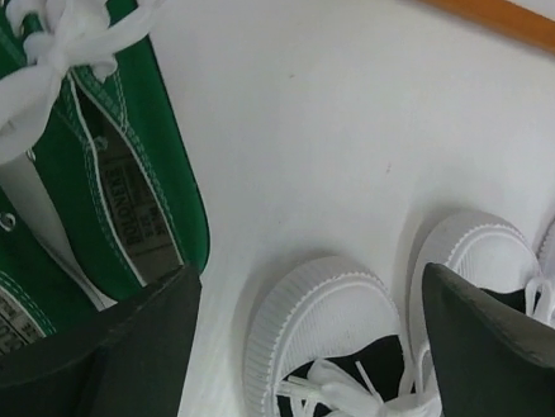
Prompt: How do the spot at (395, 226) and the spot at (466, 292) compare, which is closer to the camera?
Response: The spot at (466, 292), I think.

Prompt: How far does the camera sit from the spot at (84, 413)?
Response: Maybe 7.8 cm.

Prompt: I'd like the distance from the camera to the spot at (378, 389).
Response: About 25.0 cm.

